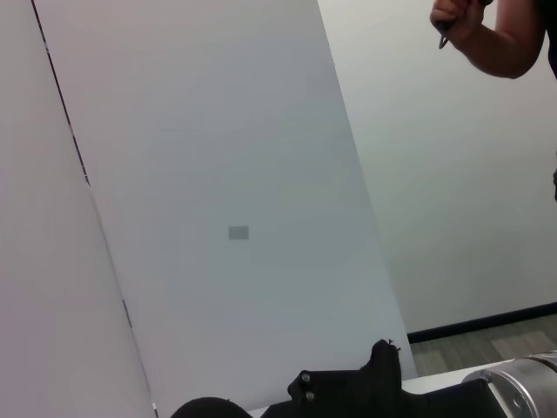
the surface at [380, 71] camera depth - 190.9 cm.
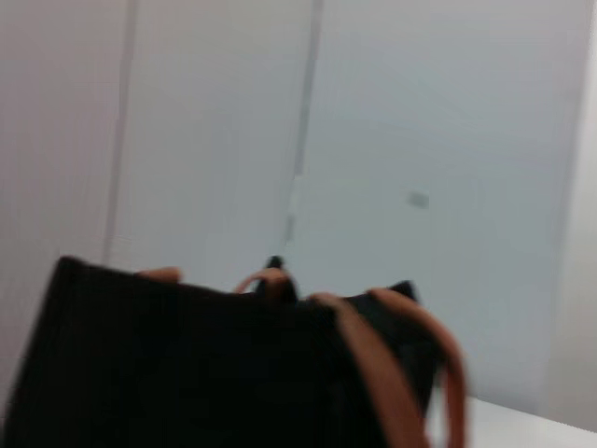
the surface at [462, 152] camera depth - 83.2 cm.
